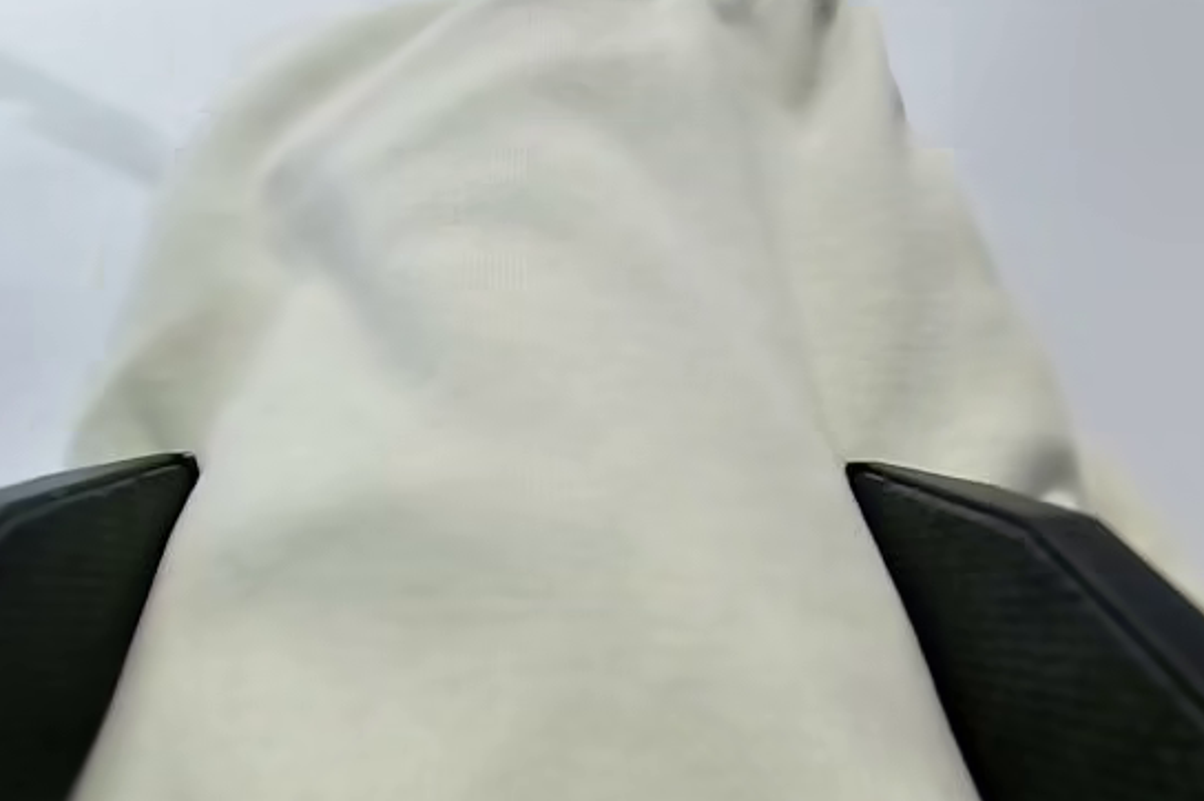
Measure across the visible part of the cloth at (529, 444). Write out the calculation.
Actual size ≈ 15.8 cm
Edges: (76, 444), (1070, 444)
Apparent size = 1070 - 76 = 994 px
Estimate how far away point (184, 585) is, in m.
0.080
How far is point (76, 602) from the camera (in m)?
0.073
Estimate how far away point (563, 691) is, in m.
0.065
